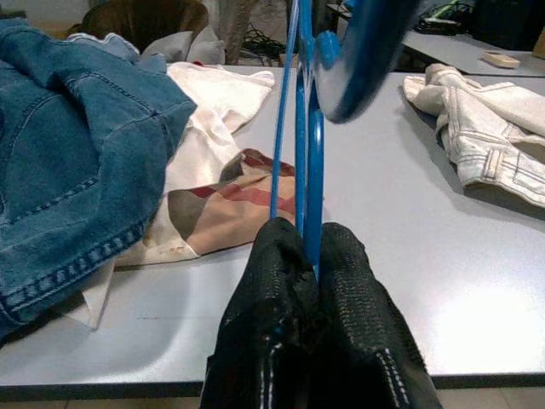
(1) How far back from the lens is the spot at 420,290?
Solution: 9.8 inches
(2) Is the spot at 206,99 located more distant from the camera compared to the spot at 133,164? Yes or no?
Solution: yes
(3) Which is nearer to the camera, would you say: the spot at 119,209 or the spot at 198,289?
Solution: the spot at 119,209
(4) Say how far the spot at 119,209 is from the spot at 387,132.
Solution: 15.5 inches
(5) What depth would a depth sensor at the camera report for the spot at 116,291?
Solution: 9.0 inches
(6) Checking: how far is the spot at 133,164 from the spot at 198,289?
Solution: 3.7 inches
